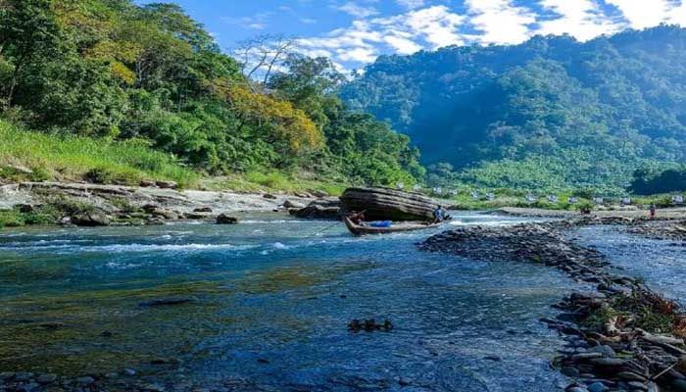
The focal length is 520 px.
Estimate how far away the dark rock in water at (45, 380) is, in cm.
584.8
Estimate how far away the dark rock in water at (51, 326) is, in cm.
818.0
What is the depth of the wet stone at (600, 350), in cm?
664.5
